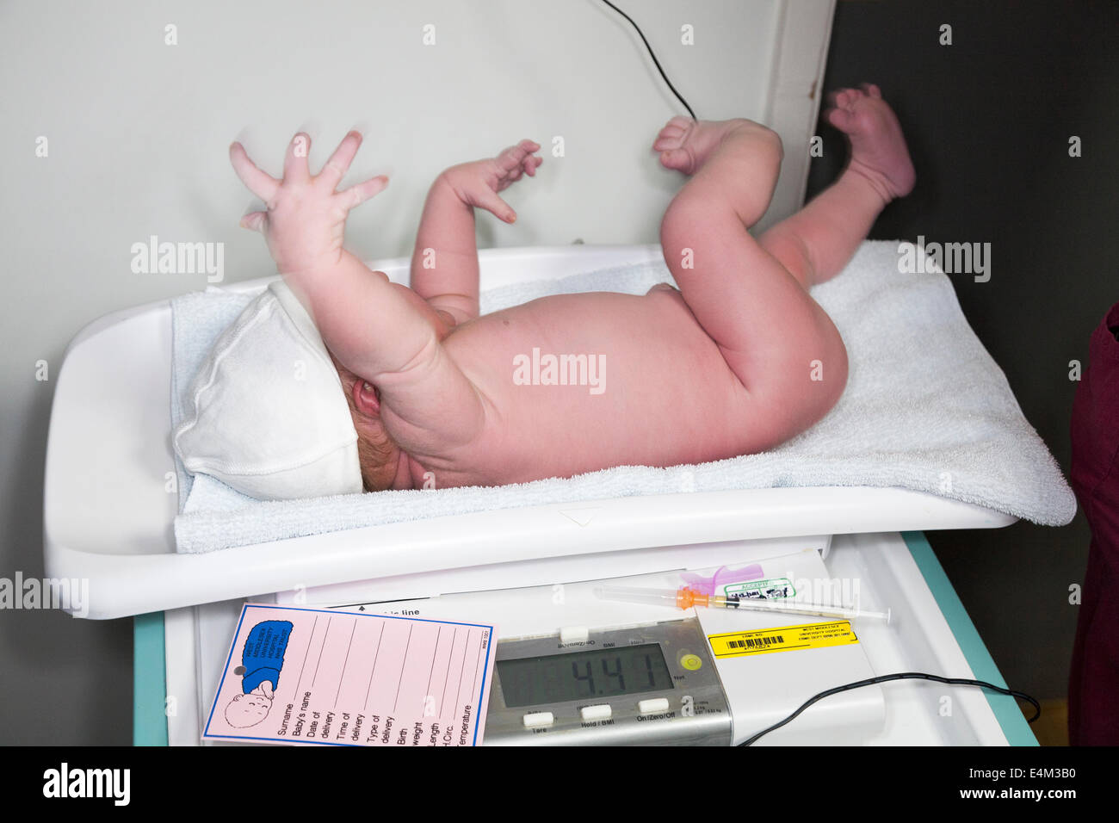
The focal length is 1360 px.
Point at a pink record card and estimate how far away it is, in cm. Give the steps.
Position in the image: (353, 680)
Edges: (223, 680), (491, 677)
Size in pixels = sqrt((491 - 223)**2 + (680 - 677)**2) = 268 px
True size ~ 12.8 cm
Depth = focal length * true size / size in pixels = 1360 * 12.8 / 268 = 65.0 cm
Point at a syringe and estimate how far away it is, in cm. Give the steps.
Position in the image: (722, 602)
Edges: (594, 590), (887, 615)
Size in pixels = sqrt((887 - 594)**2 + (615 - 590)**2) = 294 px
True size ~ 15.4 cm
Depth = focal length * true size / size in pixels = 1360 * 15.4 / 294 = 71.2 cm
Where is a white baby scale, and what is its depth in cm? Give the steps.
Position in the image: (508, 554)
Edges: (52, 480), (972, 635)
Size in pixels = sqrt((972 - 52)**2 + (635 - 480)**2) = 933 px
True size ~ 47.7 cm
Depth = focal length * true size / size in pixels = 1360 * 47.7 / 933 = 69.5 cm
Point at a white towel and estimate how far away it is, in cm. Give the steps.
Position in the image: (862, 442)
Edges: (185, 476), (1010, 395)
Size in pixels = sqrt((1010 - 185)**2 + (476 - 395)**2) = 829 px
True size ~ 46.6 cm
Depth = focal length * true size / size in pixels = 1360 * 46.6 / 829 = 76.4 cm
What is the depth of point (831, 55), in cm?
96.0
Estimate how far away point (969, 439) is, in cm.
75.7
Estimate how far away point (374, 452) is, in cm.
76.6
